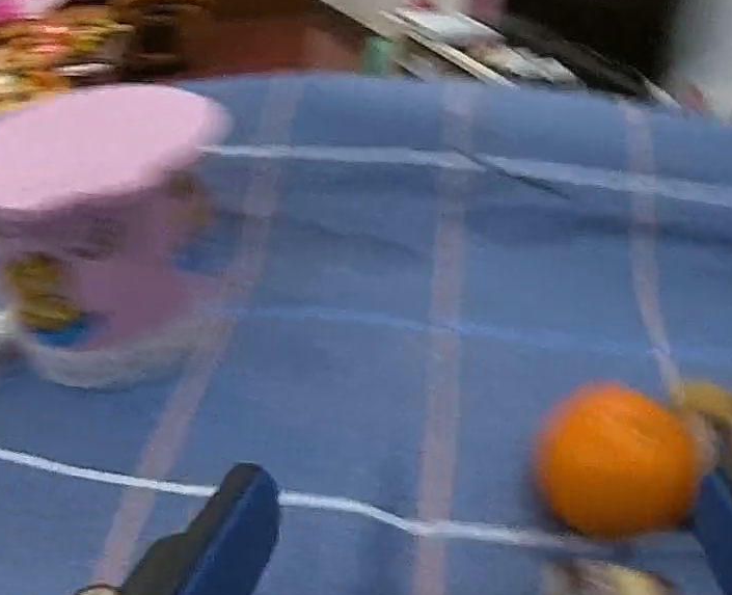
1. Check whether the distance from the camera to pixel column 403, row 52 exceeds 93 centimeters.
Yes.
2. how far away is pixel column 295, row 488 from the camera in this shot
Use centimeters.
18.4
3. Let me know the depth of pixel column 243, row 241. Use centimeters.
29.0
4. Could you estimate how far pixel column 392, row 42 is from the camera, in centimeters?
230.2
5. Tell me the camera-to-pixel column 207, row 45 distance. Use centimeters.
347.3
